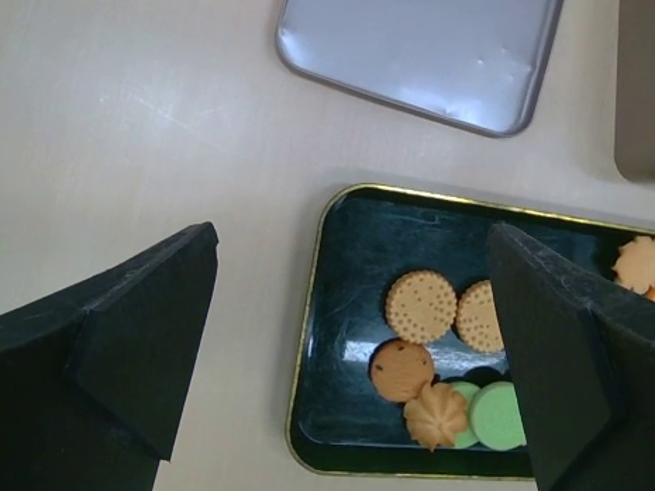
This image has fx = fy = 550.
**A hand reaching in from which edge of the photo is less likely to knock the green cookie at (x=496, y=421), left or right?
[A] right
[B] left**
[B]

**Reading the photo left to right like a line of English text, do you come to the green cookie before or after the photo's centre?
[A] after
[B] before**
[A]

